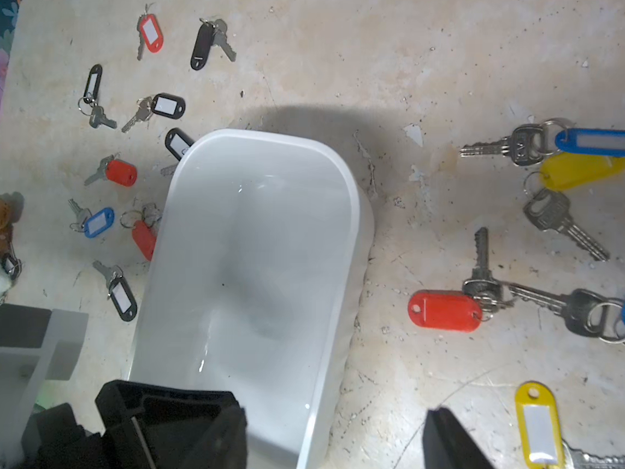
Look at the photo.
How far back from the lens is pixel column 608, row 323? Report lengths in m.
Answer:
It's 0.212 metres away.
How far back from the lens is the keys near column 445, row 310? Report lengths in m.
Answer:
It's 0.249 metres away.
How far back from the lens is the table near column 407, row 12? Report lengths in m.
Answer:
It's 0.284 metres away.
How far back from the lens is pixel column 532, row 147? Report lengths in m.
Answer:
It's 0.237 metres away.
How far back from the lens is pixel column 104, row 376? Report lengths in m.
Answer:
It's 0.399 metres away.
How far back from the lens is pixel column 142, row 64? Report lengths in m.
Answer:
It's 0.421 metres away.
